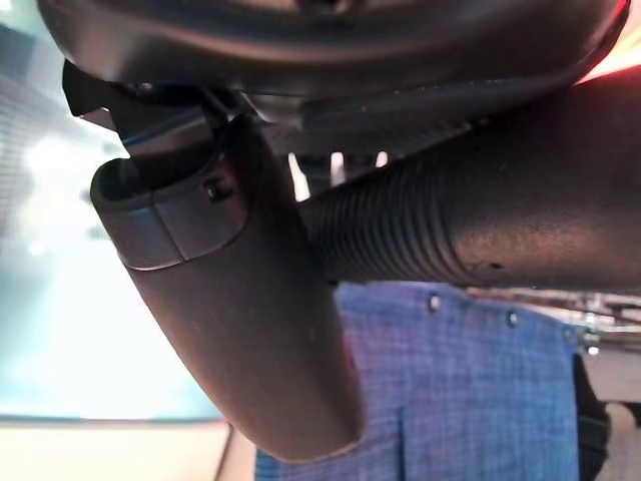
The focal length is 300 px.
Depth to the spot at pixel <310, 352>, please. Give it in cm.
roughly 7.3 centimeters

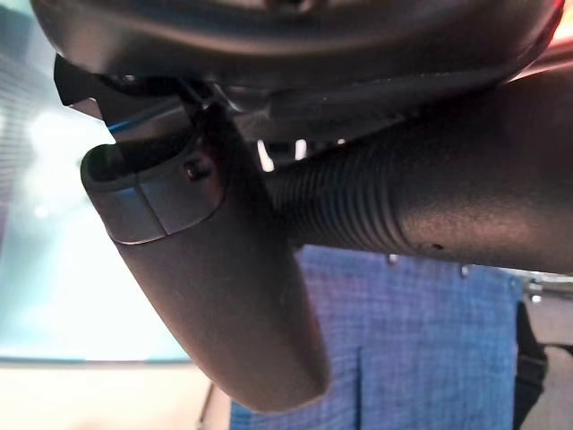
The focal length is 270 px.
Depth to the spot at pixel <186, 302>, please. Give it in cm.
roughly 6.7 centimeters

